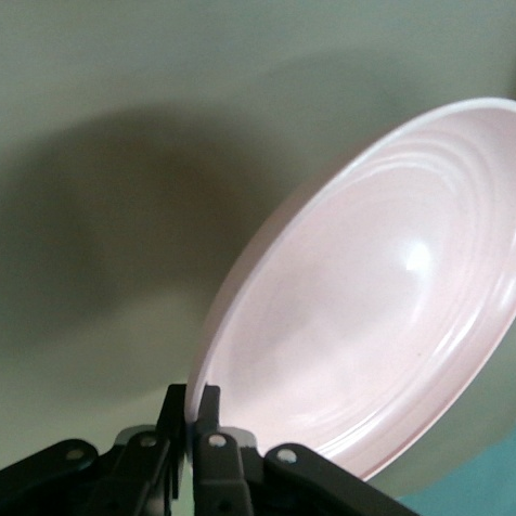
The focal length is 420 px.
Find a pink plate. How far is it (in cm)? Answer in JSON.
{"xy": [371, 298], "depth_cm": 19.8}
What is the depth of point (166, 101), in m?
0.209
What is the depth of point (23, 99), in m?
0.183
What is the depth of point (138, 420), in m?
0.329
